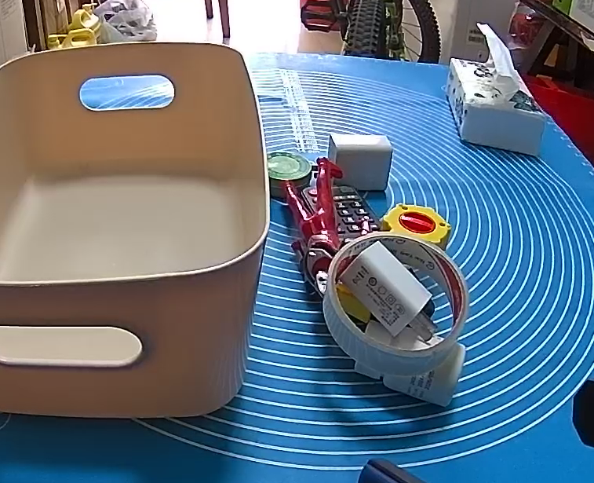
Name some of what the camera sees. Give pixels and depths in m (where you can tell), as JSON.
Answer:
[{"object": "green lid", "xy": [288, 170], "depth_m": 0.500}, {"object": "tissue box", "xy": [492, 103], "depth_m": 0.590}, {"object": "white charger", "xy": [386, 287], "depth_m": 0.321}, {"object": "blue mat", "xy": [523, 421], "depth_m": 0.335}, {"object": "black calculator", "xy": [351, 209]}, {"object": "grey-white box", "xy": [360, 159], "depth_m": 0.499}]

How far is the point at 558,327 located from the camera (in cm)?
40.5

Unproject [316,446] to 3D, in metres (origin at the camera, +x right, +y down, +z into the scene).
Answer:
(0.013, 0.111, 0.310)

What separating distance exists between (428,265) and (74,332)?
0.23m

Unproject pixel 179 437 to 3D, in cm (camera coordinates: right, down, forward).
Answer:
(-6.3, 10.7, 30.4)

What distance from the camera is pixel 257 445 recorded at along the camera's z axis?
1.006 feet

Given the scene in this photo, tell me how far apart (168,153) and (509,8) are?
1.44 metres

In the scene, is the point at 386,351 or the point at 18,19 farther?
the point at 18,19

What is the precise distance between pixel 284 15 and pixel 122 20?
941 mm

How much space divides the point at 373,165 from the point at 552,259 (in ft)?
0.57

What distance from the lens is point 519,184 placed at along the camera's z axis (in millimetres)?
563

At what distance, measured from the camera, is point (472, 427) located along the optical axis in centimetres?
32.9

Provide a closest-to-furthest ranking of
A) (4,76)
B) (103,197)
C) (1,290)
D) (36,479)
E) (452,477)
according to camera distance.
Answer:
(1,290) < (36,479) < (452,477) < (4,76) < (103,197)

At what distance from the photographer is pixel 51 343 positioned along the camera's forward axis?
34.2cm

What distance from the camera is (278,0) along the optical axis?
2.79m

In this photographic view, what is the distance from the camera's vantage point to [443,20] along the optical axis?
1714mm

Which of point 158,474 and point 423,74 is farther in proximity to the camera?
point 423,74

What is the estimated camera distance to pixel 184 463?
0.956 ft
